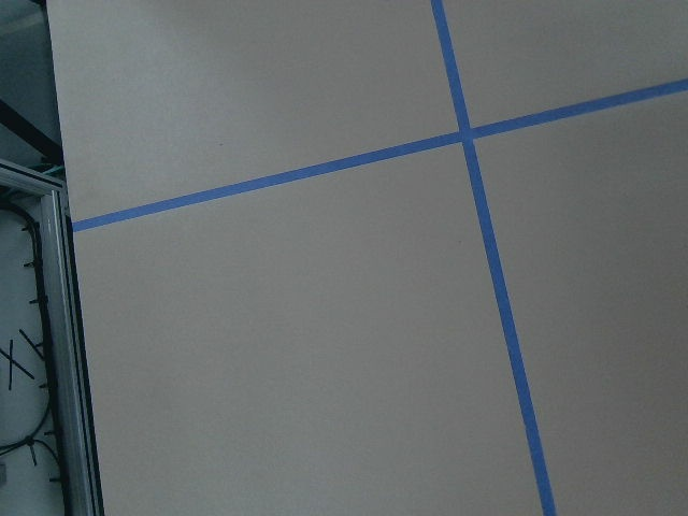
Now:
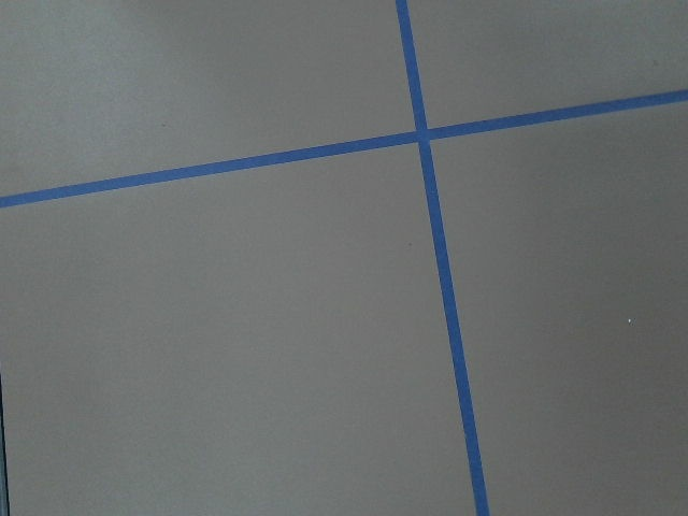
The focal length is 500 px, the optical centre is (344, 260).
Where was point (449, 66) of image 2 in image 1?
[489, 65]
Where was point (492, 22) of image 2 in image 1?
[530, 18]
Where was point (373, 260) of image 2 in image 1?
[424, 259]
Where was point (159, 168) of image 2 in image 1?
[219, 184]
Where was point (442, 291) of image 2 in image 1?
[494, 286]
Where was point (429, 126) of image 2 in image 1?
[472, 125]
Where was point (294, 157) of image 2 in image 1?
[342, 165]
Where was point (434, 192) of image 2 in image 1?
[481, 190]
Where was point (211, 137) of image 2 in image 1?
[264, 152]
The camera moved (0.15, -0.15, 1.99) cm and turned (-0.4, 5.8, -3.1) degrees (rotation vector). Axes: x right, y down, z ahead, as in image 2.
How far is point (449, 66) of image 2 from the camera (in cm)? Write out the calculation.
In image 1: (489, 65)
Lens distortion: small
With the camera's turn undone = (489, 65) rotated by (0.4, -5.8, 3.1) degrees = (446, 72)
Shift in y = 72 - 66 = 6 px, too small to triangulate
Estimated depth ≈ 43.9 cm
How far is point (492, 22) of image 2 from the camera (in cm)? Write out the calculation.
In image 1: (530, 18)
Lens distortion: small
With the camera's turn undone = (530, 18) rotated by (0.4, -5.8, 3.1) degrees = (487, 30)
Shift in y = 30 - 22 = 8 px, too small to triangulate
Estimated depth ≈ 44.0 cm
